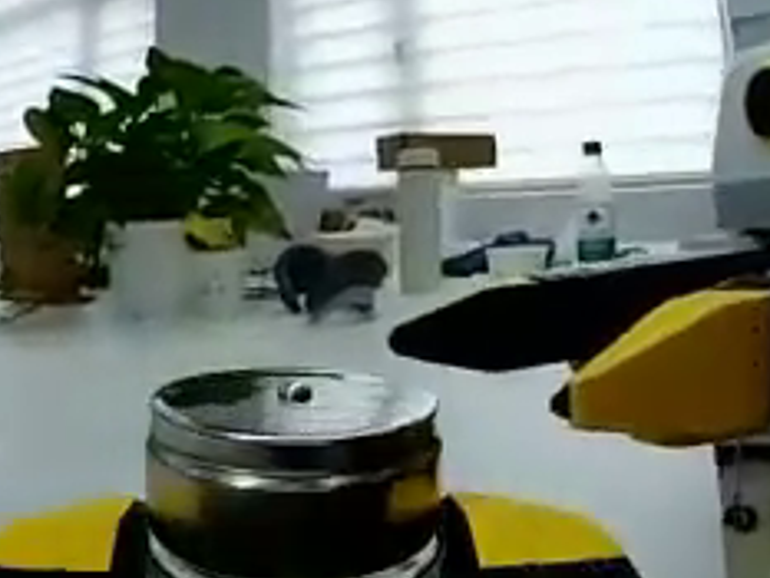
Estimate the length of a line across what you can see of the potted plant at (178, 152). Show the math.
Actual span ≈ 33.8 cm
Endpoints: (70, 239), (264, 85)
Span in pixels = √((264 − 70)² + (239 − 85)²) = 248 px
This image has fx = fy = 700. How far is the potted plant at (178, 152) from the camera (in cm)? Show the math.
Distance from the camera = focal length × actual span ÷ span in pixels = 700 × 33.8 ÷ 248 = 95.4 cm
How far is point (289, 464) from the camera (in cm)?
8.6
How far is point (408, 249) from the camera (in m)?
1.090
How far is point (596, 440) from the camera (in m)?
0.368
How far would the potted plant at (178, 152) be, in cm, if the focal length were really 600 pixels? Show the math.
Distance from the camera = focal length × actual span ÷ span in pixels = 600 × 33.8 ÷ 248 = 81.8 cm
